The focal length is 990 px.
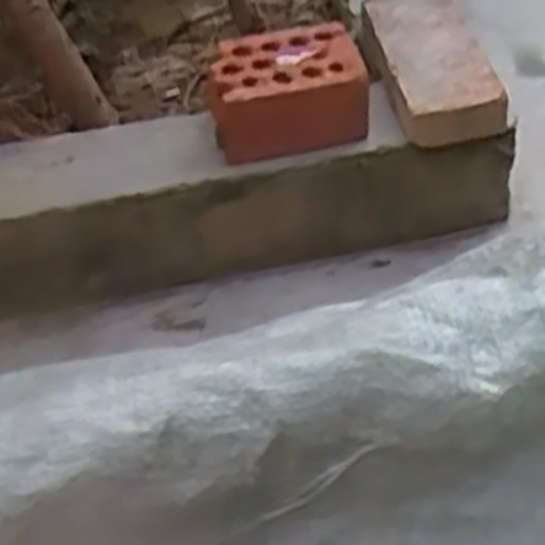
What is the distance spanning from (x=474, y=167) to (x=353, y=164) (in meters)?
0.138

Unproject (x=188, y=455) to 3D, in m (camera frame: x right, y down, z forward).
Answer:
(-0.030, 0.067, 0.365)

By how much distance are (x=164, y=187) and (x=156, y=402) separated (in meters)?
0.648

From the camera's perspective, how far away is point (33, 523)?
1.150 ft

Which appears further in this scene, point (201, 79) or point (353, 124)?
point (201, 79)

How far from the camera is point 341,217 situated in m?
1.075

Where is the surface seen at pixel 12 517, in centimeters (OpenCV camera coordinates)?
(-8.9, 8.4, 34.8)

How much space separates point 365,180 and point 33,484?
0.725m

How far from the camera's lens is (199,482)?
0.367m

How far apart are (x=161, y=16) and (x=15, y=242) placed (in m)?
0.415

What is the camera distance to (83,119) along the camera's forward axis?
3.538 feet

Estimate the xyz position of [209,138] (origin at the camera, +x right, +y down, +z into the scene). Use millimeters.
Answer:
(-65, -140, 1020)

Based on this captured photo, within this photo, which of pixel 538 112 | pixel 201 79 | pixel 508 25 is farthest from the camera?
pixel 508 25

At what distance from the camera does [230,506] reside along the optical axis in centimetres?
37.5

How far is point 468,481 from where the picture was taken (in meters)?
0.401

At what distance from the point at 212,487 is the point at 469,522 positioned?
0.108 metres

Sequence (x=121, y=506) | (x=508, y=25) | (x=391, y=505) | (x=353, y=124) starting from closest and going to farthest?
(x=121, y=506), (x=391, y=505), (x=353, y=124), (x=508, y=25)

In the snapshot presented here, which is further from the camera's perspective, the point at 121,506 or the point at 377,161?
the point at 377,161

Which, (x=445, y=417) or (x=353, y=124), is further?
(x=353, y=124)

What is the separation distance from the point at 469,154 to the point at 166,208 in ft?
1.056

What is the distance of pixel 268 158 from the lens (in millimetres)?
1000

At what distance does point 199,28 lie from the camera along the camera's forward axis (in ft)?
3.976

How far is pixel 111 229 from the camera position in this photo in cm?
101.2
